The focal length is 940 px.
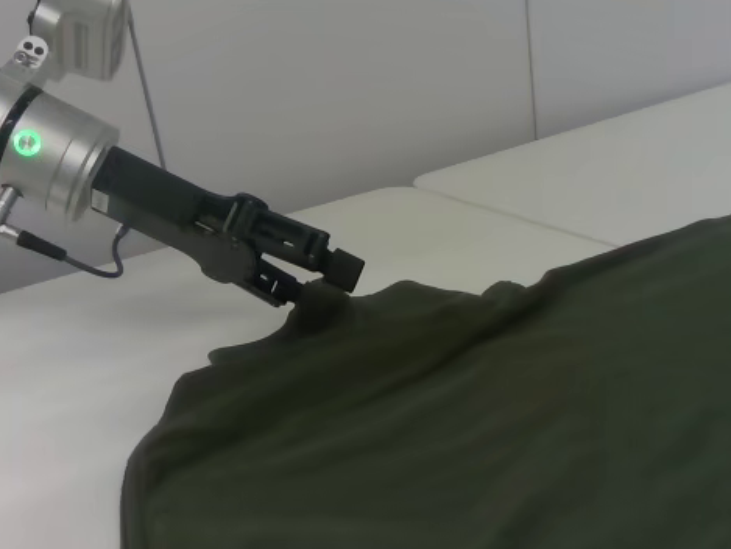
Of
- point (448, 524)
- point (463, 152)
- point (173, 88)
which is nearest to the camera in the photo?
point (448, 524)

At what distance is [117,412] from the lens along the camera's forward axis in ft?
1.710

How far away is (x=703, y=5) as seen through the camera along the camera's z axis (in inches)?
40.56

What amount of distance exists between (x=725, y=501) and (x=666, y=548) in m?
0.039

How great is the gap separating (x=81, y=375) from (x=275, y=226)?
0.149 metres

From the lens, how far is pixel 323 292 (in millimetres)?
577

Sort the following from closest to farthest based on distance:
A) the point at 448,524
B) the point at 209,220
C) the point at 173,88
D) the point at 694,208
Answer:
the point at 448,524 < the point at 209,220 < the point at 694,208 < the point at 173,88

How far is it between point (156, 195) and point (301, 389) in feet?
0.470

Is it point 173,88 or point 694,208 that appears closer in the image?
point 694,208

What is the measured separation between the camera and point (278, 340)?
55.8cm

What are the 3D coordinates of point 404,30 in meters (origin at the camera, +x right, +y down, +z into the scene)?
(0.037, -0.231, 0.891)

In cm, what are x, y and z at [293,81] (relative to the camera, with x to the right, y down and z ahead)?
(-6.5, -17.5, 85.9)

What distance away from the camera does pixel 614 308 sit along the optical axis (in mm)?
552

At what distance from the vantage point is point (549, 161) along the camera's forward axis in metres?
0.879

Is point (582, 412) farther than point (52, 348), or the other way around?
point (52, 348)

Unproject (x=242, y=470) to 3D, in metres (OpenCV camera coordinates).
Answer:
(-0.057, 0.091, 0.443)

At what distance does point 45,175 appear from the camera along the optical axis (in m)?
0.521

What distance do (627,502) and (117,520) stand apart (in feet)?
0.725

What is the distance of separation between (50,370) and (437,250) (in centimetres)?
27.9

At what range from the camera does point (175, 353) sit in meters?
0.586

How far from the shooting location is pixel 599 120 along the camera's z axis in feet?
3.335

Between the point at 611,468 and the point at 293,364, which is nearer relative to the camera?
the point at 611,468

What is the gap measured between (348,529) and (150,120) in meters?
0.517
